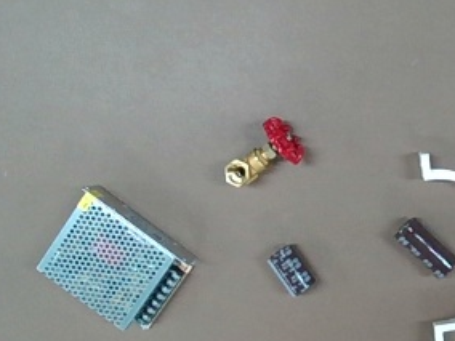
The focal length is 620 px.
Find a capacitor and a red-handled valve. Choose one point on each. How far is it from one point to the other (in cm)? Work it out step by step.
Capacitor: at (423, 247), depth ≈ 61.1 cm
Red-handled valve: at (265, 156), depth ≈ 60.4 cm
Difference in the image plane ≈ 17.9 cm
Depth difference = 61.1 - 60.4 = 0.7 cm
Distance = sqrt(difference in the image plane^2 + depth difference^2) = sqrt(17.9^2 + 0.7^2) = 17.9 cm
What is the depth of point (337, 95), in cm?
61.6
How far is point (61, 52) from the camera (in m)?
0.625
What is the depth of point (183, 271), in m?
0.637
